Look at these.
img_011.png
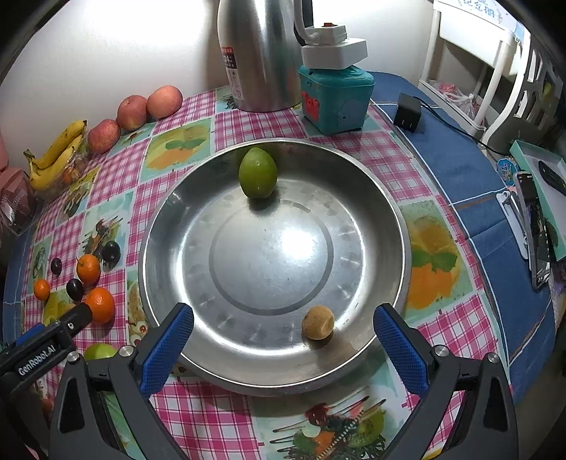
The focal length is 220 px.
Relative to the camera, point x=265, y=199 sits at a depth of 22 cm.
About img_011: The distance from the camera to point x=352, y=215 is 20 cm.
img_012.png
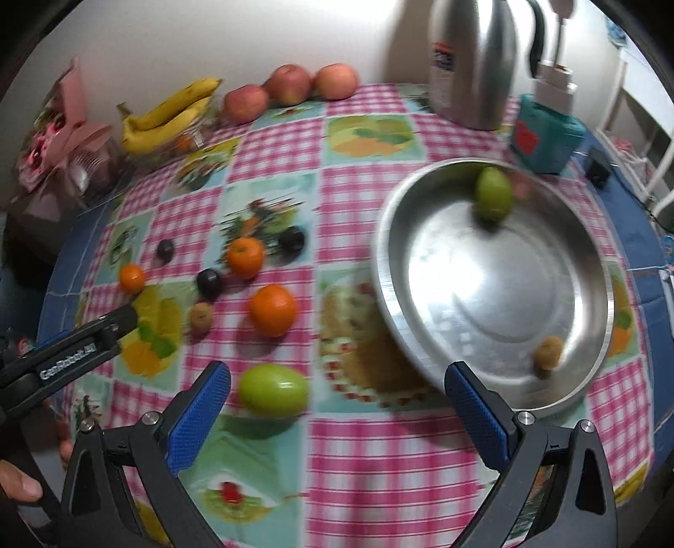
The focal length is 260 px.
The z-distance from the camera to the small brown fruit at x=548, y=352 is 14 cm.
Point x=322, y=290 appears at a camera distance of 21 cm.
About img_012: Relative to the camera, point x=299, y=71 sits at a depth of 31 cm.
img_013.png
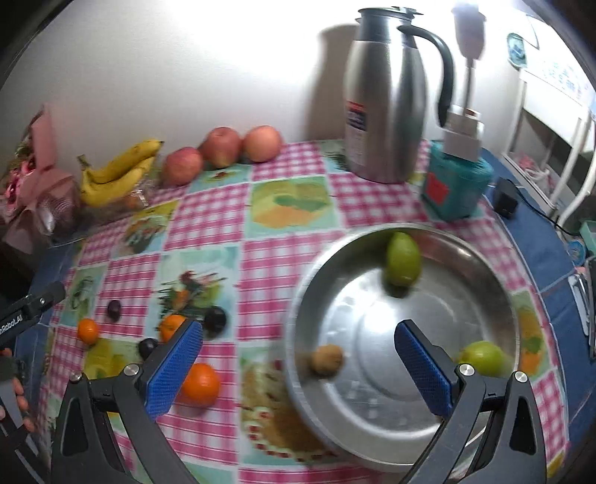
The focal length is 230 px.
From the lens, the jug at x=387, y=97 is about 22 cm away.
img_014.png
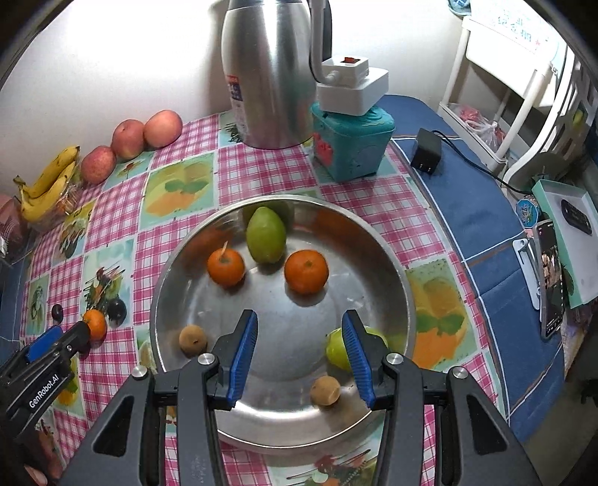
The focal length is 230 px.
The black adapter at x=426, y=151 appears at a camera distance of 26 cm.
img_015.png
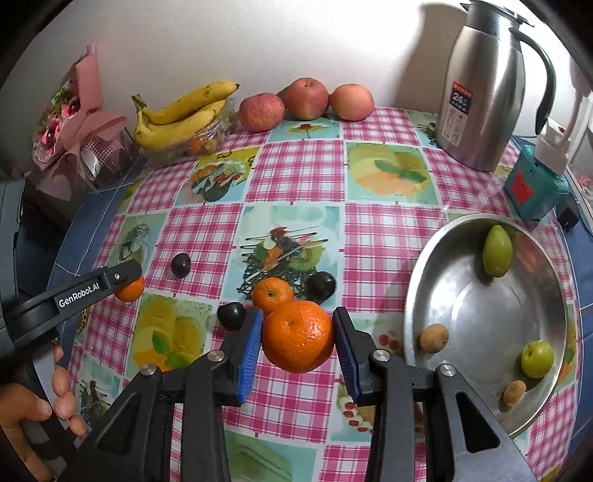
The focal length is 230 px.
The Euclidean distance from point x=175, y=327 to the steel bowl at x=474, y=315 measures 32 cm.
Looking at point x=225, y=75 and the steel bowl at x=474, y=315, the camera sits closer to the steel bowl at x=474, y=315.
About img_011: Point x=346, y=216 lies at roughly 20 cm from the camera.
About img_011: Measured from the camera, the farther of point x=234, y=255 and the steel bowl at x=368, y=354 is point x=234, y=255.
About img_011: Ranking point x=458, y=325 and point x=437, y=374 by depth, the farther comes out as point x=458, y=325.
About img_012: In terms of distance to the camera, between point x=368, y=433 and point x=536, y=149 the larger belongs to point x=536, y=149.
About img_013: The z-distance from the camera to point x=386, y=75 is 21 cm.
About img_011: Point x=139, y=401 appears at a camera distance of 4 cm.
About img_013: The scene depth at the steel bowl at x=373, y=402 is 16 cm.
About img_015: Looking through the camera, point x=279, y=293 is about 19 cm away.
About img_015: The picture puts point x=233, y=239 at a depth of 26 cm.
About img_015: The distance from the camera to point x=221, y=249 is 25 cm.
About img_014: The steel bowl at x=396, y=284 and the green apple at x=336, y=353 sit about 8 cm from each other.
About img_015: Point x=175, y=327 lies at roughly 22 cm from the camera.
